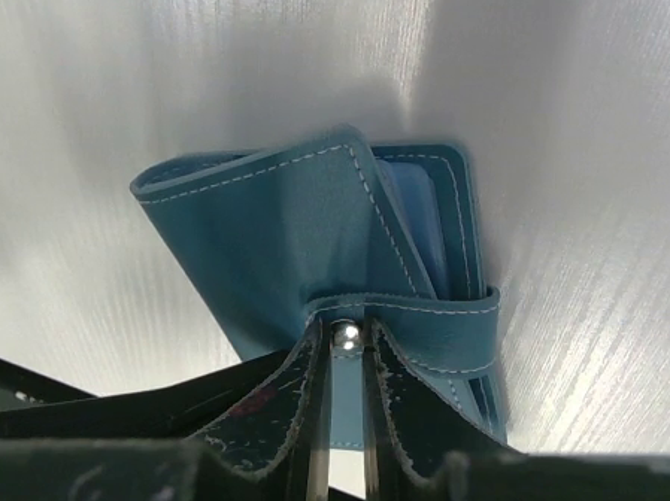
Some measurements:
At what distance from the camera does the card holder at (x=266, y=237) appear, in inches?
5.6 in.
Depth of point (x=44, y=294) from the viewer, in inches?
8.8 in.
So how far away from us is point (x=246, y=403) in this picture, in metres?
0.091 m.
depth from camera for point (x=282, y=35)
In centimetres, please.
12.2 cm.
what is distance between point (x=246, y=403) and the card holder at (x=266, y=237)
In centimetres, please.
5.8 cm.
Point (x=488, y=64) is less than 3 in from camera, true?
No.
